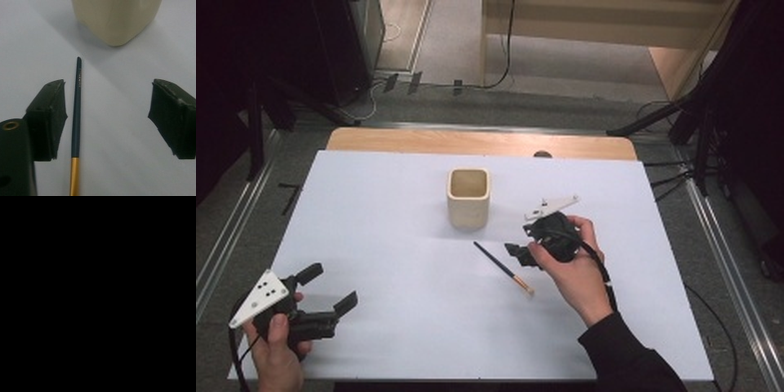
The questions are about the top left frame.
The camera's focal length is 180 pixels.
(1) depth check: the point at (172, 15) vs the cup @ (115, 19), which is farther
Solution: the point at (172, 15)
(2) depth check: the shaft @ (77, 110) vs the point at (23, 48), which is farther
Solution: the point at (23, 48)
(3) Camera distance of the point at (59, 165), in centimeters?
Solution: 16.5 cm
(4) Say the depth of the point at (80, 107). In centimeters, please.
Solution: 18.4 cm
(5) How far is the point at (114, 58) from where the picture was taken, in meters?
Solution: 0.206 m
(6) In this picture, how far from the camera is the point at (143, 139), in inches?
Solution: 6.8 in
